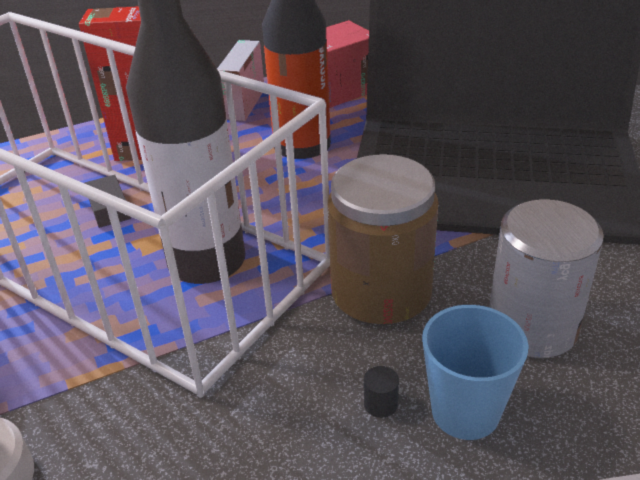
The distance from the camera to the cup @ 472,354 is 21.4 inches.
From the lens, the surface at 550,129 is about 32.8 inches away.
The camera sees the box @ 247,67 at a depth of 35.1 inches.
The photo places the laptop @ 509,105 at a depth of 33.1 inches.
